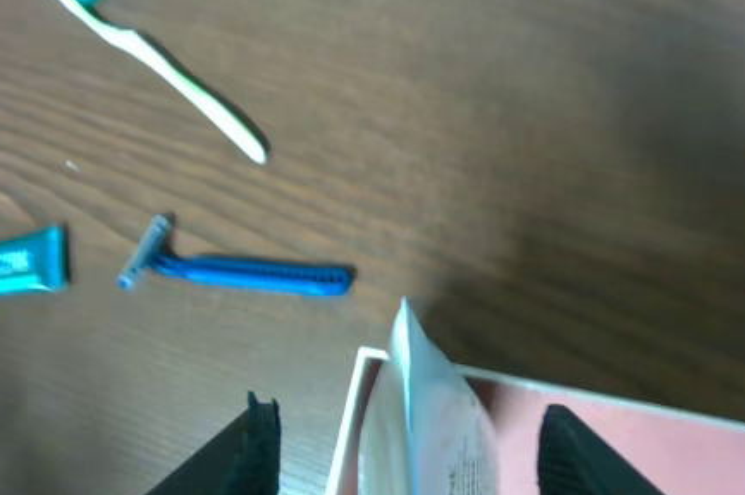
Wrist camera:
### left/right distance from the fingertips to the red Colgate toothpaste tube seen at <18, 265>
Answer in cm. No need to be exact.
left by 21

### How far is the red Colgate toothpaste tube seen at <18, 265> in front of your fingers, counting only the gripper's forward direction in cm? No need to be exact. Number only.
19

